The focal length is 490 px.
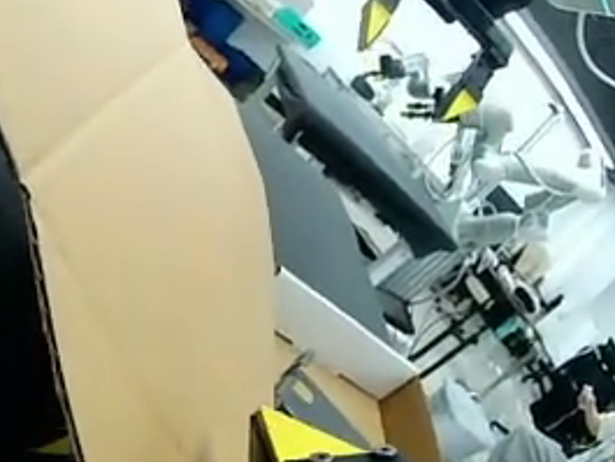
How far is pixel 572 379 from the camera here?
9.787 ft

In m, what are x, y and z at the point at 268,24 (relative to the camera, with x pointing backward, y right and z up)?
(-4.173, -0.299, 1.873)

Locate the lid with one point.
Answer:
(133,219)

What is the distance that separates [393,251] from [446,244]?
0.602ft

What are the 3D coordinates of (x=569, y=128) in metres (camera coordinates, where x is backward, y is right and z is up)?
(-5.139, 3.163, 1.167)

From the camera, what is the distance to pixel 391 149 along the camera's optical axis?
203.6cm

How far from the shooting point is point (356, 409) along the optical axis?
31.9cm

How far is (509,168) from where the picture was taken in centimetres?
148.8

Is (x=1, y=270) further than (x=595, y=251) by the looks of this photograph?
No

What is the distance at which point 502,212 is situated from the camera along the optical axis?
209.5 cm

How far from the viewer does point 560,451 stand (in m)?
2.067

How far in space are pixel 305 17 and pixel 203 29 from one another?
1.010 metres

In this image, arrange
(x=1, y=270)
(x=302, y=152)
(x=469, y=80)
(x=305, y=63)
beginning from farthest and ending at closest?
(x=305, y=63), (x=302, y=152), (x=469, y=80), (x=1, y=270)

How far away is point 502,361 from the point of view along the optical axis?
4.975 m

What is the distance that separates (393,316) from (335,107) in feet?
2.836

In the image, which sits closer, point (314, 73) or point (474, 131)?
point (474, 131)

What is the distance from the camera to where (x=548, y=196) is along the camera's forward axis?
1.702 m

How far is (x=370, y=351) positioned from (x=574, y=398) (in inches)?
130.81
